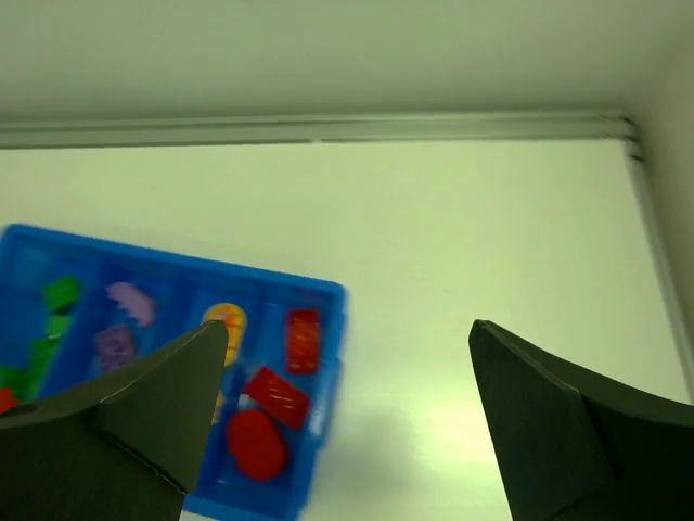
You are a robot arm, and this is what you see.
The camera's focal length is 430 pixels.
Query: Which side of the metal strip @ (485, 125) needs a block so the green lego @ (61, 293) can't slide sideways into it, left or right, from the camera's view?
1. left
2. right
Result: 1.
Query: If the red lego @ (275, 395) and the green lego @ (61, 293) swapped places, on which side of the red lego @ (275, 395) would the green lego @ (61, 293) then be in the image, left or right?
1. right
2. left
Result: 1.
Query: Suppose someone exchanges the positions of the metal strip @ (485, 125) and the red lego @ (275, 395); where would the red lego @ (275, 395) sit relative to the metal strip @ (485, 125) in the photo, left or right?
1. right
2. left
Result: 1.
